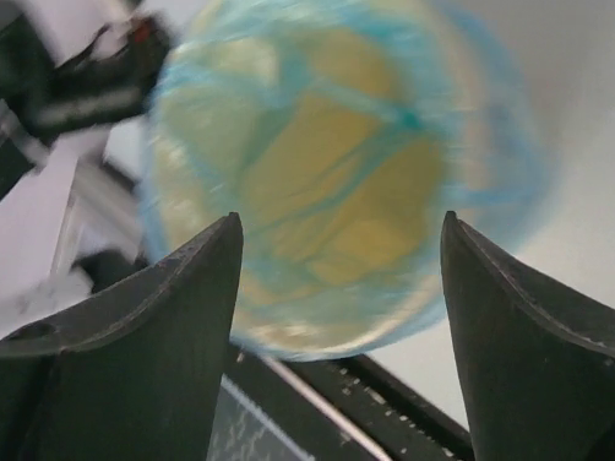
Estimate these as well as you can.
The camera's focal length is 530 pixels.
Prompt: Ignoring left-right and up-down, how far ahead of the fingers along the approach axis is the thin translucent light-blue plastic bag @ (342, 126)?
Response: 14.4 cm.

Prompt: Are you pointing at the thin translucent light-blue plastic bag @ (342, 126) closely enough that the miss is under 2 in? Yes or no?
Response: No.

